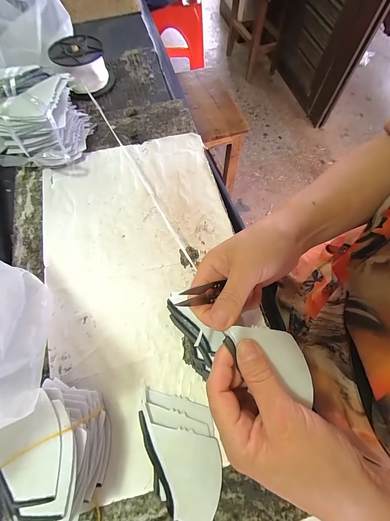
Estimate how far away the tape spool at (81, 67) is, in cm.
44.9
